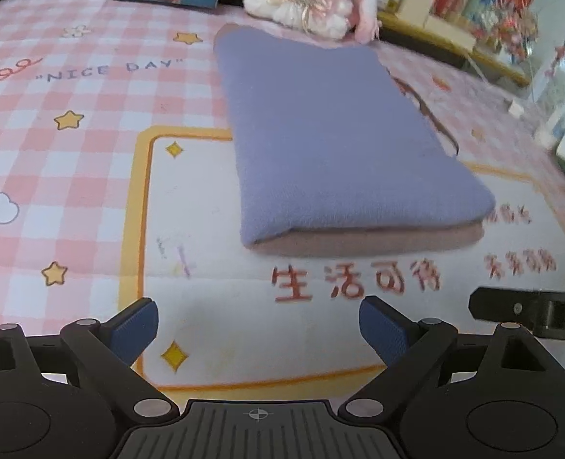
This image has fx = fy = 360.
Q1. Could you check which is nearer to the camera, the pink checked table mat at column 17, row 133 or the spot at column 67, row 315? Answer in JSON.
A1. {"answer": "spot at column 67, row 315"}

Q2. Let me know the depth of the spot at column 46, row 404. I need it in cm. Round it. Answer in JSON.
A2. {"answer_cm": 5}

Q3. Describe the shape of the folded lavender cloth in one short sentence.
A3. It is roughly rectangular, with a slightly flared near edge.

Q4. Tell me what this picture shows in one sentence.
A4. A folded lavender cloth lies on a pink checked and off-white patterned surface, with black gripper fingers in the foreground.

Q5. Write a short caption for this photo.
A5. Folded lavender cloth before a black gripper

